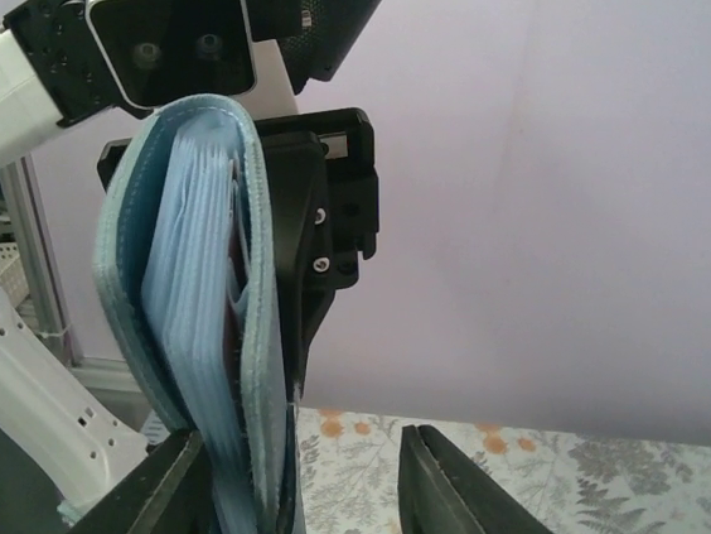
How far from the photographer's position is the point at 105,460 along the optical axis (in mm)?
404

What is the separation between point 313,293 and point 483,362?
0.566 m

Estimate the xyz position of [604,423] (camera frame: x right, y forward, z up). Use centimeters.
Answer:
(32.9, 75.7, -20.8)

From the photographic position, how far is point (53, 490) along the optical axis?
22.83 inches

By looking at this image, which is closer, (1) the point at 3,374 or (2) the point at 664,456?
(1) the point at 3,374

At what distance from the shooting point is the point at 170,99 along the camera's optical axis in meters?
0.167

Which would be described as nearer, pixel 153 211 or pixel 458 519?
pixel 458 519

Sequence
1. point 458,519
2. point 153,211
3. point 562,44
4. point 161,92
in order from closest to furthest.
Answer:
point 458,519 → point 153,211 → point 161,92 → point 562,44

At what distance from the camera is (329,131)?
0.198 m

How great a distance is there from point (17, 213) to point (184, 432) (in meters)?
0.698

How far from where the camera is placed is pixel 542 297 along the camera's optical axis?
0.675 meters

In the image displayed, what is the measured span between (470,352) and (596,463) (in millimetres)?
192

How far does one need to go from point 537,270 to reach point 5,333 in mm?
551

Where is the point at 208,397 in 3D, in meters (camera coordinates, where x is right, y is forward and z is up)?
(-0.023, 0.082, -0.020)

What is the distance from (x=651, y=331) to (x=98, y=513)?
737 mm

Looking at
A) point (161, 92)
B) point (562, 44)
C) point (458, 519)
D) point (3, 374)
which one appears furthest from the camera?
point (562, 44)

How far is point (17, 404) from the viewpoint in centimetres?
36.8

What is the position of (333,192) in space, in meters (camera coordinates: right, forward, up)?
(-0.009, 0.216, 0.030)

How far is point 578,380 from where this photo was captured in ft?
2.388

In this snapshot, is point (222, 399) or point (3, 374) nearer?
point (222, 399)

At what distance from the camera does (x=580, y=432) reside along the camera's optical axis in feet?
2.496

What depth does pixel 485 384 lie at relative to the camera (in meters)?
0.740

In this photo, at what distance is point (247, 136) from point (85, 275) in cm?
69.6
